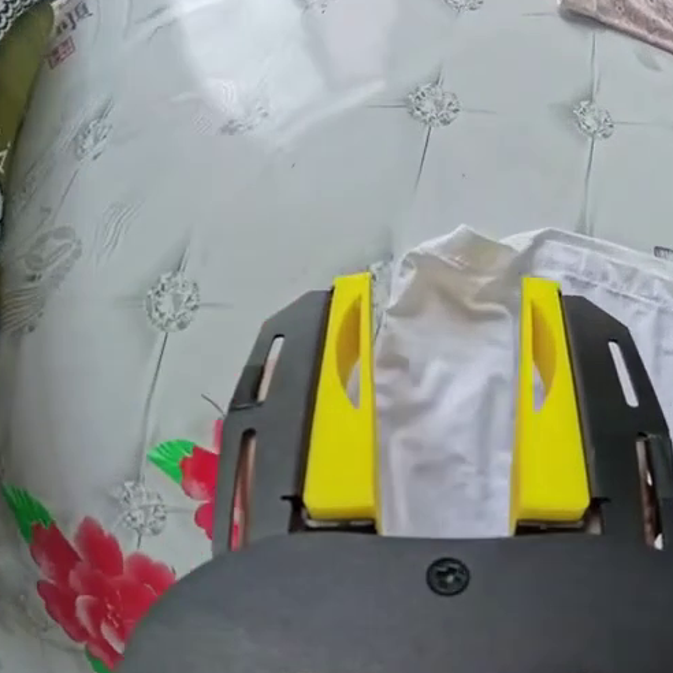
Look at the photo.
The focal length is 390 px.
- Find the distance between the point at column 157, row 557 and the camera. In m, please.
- approximately 0.194 m
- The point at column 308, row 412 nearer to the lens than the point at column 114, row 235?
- yes
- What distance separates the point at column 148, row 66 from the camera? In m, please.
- approximately 0.218 m
